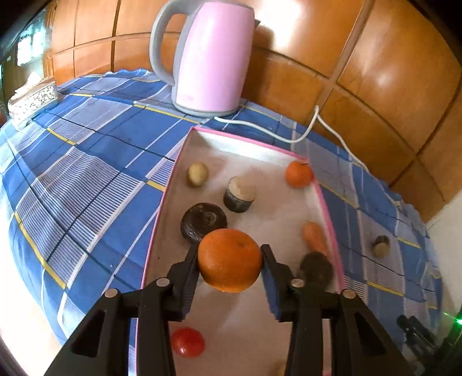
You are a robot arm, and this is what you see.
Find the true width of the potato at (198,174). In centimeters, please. roughly 2.5 cm
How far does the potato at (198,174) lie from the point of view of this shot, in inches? roughly 7.4 in
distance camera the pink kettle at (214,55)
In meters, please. roughly 0.218 m
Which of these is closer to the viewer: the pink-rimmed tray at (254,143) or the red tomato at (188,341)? the red tomato
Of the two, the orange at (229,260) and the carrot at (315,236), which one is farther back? the carrot
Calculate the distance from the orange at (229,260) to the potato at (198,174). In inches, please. roughly 4.8 in
